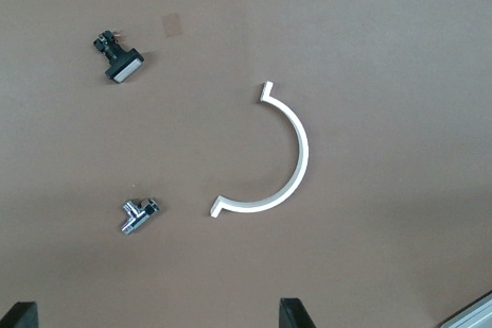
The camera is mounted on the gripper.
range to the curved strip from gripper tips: 40 cm
